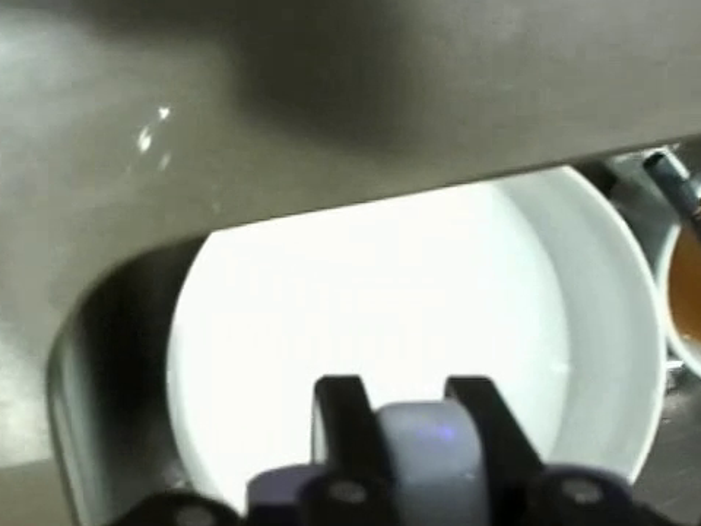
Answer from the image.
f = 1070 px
estimated 3D distance, point (527, 138) to point (240, 72):
58mm.
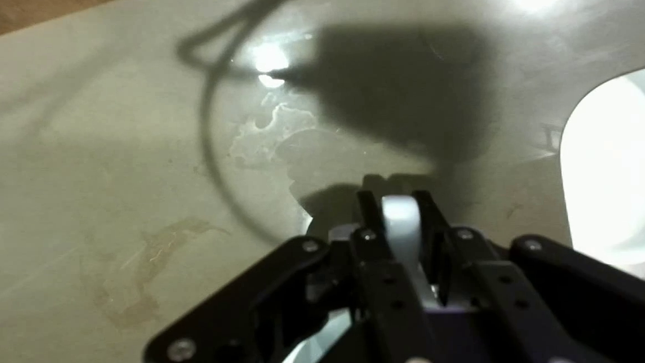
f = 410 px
estimated 3D distance, point (198, 185) to point (508, 63):
160mm.
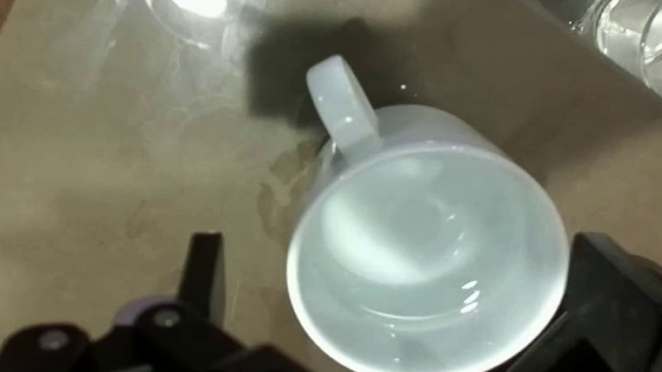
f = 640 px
estimated 3D distance, point (123, 272) to point (143, 189):
44mm.
